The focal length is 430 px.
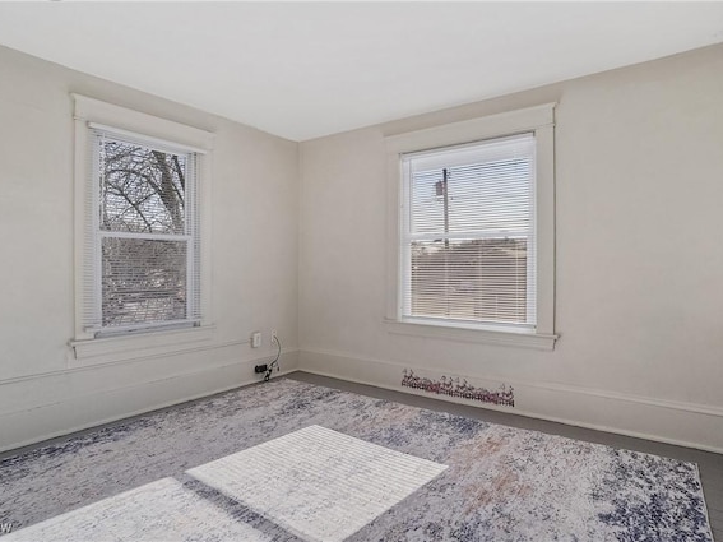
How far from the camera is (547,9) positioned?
240cm

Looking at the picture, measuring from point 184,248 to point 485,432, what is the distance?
283cm

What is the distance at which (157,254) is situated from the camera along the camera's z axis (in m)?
3.53

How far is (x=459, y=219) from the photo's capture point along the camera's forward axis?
3837mm

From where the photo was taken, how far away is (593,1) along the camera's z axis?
234cm

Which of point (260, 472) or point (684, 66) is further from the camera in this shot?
point (684, 66)

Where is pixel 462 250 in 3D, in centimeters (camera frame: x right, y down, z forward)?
(88, -18, 384)

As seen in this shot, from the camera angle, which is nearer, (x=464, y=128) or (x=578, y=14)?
(x=578, y=14)

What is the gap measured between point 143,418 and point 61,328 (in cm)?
89

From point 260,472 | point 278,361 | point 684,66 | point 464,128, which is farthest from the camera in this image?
point 278,361

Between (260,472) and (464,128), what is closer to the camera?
(260,472)

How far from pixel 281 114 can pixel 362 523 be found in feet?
11.0

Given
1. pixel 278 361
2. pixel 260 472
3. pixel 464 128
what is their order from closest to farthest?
pixel 260 472 < pixel 464 128 < pixel 278 361

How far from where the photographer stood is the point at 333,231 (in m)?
4.62

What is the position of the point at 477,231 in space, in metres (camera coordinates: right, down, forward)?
(0.99, -0.34, 3.74)

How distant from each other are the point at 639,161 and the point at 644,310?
1018 mm

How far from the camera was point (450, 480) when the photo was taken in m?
2.35

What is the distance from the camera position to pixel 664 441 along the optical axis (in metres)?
2.92

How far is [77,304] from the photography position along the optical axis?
118 inches

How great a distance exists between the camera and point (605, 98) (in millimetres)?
3152

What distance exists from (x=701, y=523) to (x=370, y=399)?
2.31 m

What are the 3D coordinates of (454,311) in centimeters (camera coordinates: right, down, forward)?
(82, 36, 388)

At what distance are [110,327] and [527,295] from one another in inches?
127
